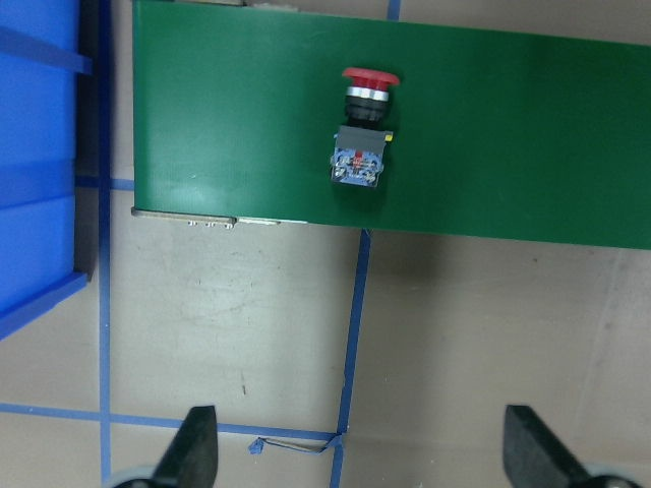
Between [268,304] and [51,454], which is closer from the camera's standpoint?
[268,304]

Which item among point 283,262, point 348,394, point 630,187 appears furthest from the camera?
point 348,394

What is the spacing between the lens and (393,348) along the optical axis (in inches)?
18.25

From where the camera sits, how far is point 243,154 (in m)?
0.350

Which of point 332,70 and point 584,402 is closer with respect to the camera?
point 332,70

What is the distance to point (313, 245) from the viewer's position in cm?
44.0

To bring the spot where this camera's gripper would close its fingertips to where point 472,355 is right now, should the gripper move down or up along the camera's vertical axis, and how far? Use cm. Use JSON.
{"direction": "down", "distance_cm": 5.1}

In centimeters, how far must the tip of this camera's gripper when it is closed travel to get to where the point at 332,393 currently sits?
32.7

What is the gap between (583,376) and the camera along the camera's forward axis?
47.2 cm

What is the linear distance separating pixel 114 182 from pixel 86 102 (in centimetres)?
7.1

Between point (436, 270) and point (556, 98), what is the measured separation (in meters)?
0.179

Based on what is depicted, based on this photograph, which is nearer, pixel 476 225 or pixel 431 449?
pixel 476 225

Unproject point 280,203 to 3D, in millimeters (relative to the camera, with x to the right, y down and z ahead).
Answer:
(-36, -32, 357)

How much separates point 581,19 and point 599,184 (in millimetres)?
149

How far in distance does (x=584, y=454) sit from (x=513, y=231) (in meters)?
0.293

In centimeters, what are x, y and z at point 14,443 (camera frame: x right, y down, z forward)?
(-32.4, 20.5, 48.4)

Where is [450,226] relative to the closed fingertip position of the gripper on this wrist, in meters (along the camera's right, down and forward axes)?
(0.081, -0.073, 0.202)

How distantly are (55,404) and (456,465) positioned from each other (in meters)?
0.415

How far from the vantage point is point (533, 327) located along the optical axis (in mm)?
459

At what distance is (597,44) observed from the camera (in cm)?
33.4

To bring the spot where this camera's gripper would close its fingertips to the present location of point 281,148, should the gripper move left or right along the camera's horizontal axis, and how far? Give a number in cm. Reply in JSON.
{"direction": "left", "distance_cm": 4.7}

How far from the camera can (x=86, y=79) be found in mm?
404

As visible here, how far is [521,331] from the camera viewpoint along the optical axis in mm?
460

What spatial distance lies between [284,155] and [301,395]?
0.824ft

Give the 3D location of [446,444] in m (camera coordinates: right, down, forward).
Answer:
(0.122, 0.206, 0.488)

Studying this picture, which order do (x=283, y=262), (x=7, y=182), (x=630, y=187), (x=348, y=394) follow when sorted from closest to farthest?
(x=7, y=182) < (x=630, y=187) < (x=283, y=262) < (x=348, y=394)

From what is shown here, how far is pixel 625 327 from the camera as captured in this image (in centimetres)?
46.0
